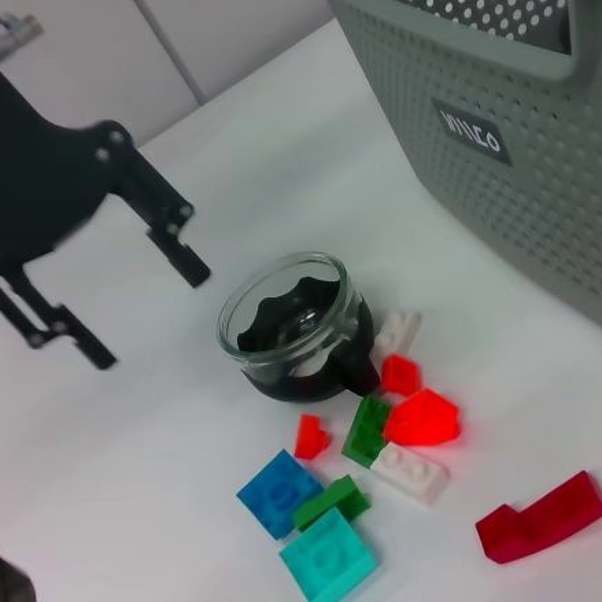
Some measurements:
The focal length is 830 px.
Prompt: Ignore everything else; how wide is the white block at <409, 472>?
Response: Roughly 1.7 cm.

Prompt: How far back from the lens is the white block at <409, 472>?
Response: Roughly 36.6 cm.

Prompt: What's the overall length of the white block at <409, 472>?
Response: Roughly 3.3 cm.

